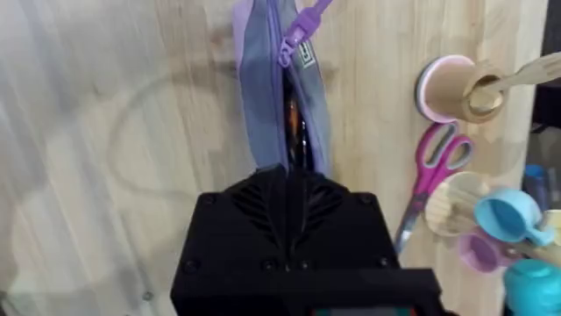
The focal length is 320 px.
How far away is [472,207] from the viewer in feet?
1.427

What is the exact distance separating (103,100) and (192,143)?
9.7 centimetres

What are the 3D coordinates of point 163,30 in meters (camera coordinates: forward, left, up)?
(0.317, 0.119, 0.122)

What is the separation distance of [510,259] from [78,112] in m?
0.500

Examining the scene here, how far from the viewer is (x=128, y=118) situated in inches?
13.22

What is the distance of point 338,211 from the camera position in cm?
15.7

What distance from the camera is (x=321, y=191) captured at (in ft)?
0.551

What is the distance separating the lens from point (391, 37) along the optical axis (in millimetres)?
364

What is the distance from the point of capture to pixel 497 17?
0.382m

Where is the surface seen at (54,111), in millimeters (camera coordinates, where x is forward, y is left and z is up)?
(320, 229, 43)

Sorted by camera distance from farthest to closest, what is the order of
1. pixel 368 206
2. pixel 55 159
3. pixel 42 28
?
1. pixel 55 159
2. pixel 42 28
3. pixel 368 206

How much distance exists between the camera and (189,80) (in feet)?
1.102

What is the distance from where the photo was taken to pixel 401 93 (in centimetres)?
38.7

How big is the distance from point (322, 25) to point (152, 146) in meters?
0.225

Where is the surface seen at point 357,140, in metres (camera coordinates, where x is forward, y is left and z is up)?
(0.395, -0.090, 0.016)

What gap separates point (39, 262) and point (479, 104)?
0.498m

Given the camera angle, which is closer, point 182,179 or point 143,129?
point 143,129

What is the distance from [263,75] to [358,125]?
173 millimetres

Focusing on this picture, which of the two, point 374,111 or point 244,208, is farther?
point 374,111

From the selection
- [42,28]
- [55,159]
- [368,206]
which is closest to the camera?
[368,206]

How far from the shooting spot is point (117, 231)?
0.371 metres

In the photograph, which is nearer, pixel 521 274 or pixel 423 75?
pixel 521 274

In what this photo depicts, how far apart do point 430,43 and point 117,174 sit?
38.6cm
